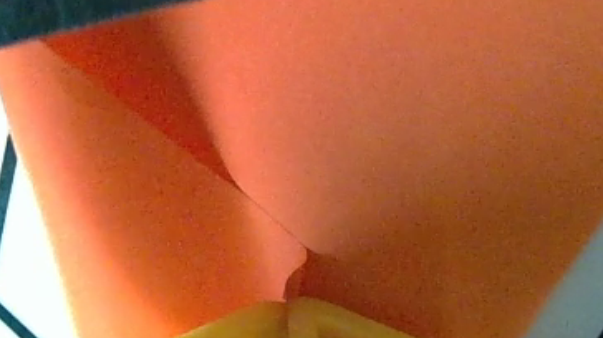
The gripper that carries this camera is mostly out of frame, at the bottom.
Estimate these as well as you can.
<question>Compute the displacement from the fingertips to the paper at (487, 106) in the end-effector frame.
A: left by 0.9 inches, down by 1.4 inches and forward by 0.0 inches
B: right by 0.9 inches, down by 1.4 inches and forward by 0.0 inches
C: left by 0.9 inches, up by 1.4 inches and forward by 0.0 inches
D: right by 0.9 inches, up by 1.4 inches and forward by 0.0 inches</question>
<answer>D</answer>
